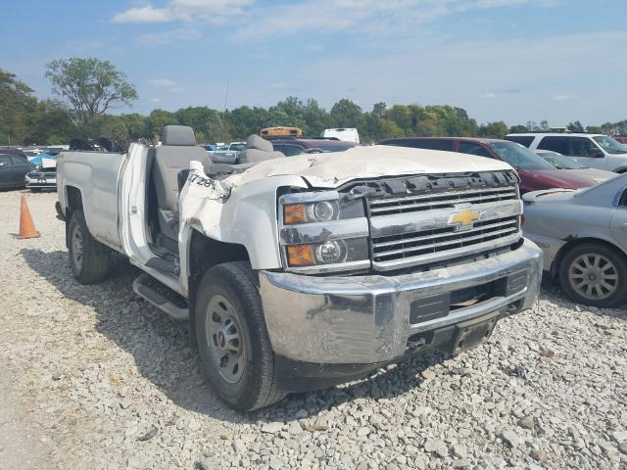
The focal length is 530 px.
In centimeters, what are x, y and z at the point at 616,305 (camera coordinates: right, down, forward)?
(293, 69, 511)

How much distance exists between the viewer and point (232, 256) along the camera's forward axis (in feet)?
11.3

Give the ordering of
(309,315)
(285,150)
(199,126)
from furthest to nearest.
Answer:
1. (199,126)
2. (285,150)
3. (309,315)

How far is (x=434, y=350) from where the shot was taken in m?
3.01

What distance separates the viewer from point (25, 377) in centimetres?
387

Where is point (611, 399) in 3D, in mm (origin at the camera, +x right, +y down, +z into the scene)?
(1927, 1066, 3414)

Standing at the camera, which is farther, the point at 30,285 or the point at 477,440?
the point at 30,285

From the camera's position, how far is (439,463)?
281 centimetres

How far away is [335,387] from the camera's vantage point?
3.59m

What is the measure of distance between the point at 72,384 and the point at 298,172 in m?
2.28

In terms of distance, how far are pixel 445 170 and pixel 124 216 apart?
9.50ft

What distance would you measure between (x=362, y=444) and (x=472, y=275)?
113 centimetres

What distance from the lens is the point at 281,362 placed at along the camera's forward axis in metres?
2.85

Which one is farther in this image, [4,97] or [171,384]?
[4,97]

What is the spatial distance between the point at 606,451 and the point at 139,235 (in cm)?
386

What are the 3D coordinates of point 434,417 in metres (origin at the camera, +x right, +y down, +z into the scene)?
(0.74, 1.11, 3.22)

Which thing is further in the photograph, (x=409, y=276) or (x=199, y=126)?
(x=199, y=126)

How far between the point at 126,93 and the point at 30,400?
79.4m

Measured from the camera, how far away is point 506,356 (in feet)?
13.3

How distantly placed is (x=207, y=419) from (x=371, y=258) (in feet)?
4.80

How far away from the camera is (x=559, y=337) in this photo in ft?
14.6

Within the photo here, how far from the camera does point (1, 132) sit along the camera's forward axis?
53.2 meters

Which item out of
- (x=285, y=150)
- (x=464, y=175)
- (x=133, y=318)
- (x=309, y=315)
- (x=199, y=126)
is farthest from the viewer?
(x=199, y=126)
